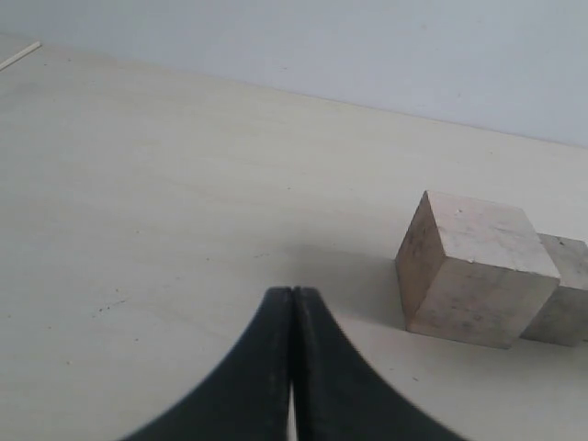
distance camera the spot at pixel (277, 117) 59.6 cm
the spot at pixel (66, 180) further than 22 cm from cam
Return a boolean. true
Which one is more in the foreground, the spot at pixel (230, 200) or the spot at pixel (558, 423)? the spot at pixel (558, 423)
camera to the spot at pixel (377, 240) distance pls 41.3 cm
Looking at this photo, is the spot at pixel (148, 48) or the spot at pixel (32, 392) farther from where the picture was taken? the spot at pixel (148, 48)
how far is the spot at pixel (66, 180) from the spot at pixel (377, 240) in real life 29.1 cm
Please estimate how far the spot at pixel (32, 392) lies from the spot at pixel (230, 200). 22.2 cm
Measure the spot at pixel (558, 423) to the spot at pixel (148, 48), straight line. 64.3 cm
